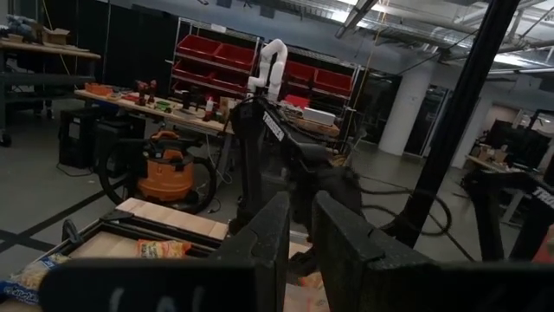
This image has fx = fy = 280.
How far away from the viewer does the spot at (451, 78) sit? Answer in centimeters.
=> About 498 cm.
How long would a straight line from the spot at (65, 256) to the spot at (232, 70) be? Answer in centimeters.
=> About 348 cm.
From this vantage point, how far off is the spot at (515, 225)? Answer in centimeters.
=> About 365 cm.
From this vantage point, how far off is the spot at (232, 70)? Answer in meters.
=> About 3.78 m.
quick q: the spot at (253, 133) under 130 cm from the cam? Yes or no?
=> Yes.
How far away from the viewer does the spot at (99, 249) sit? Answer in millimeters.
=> About 644 mm.
